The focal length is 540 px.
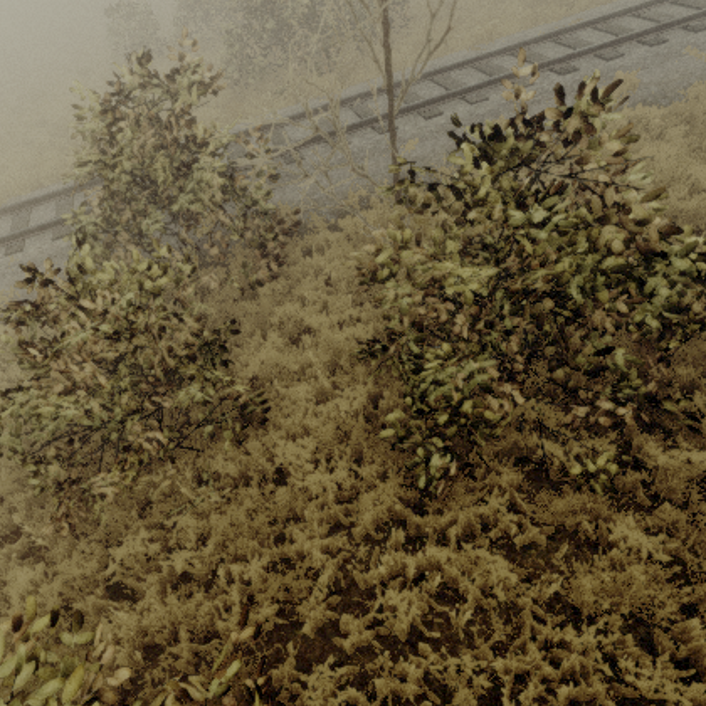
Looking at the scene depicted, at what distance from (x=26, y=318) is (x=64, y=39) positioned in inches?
1160

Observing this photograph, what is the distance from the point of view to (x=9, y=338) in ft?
16.8

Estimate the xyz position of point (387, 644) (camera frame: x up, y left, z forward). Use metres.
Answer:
(-2.81, -0.31, 5.06)

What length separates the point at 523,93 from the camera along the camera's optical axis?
565 cm

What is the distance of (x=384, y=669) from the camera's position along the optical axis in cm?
489

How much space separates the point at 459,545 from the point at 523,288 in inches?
109

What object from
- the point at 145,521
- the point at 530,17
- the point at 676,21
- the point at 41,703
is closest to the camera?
the point at 41,703

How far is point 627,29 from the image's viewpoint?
538 inches

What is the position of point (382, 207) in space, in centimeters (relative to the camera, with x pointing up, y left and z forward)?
(268, -48, 1040)

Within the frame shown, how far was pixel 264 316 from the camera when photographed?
27.7ft

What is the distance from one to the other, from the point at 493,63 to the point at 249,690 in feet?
46.1

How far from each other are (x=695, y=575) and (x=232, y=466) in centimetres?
468

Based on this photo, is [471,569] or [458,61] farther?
[458,61]

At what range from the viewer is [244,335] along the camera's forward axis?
8.35 meters

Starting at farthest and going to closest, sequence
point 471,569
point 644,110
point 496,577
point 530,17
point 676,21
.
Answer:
point 530,17 > point 676,21 > point 644,110 > point 471,569 > point 496,577

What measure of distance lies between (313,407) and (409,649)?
121 inches

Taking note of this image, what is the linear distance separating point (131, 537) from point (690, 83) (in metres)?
13.2

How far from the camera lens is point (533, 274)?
15.6 ft

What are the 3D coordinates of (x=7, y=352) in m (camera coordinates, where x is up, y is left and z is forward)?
(0.00, 5.75, 8.35)

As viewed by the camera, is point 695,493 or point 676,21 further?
point 676,21

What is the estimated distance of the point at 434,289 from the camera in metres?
4.97

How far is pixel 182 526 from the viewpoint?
6034mm

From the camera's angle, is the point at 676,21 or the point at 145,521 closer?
the point at 145,521
